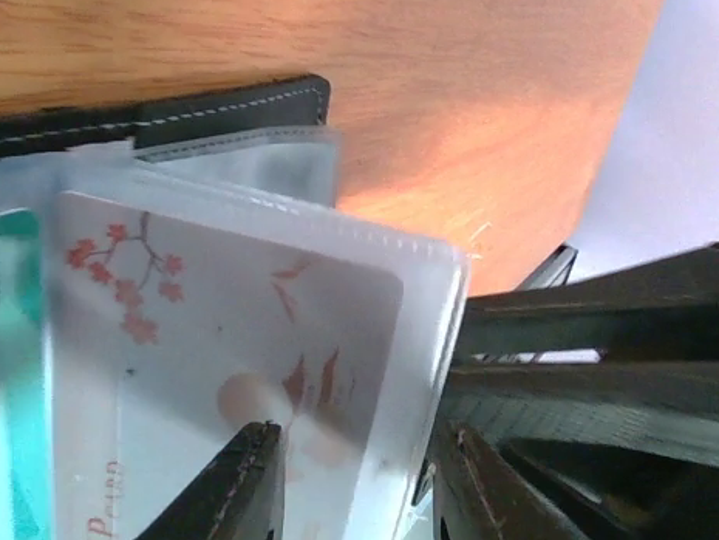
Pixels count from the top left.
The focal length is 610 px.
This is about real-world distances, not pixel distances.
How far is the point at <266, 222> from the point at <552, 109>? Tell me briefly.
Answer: Around 303 mm, point to point.
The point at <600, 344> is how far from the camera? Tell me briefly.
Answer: It's about 128 mm away.
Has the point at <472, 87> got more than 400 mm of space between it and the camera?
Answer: no
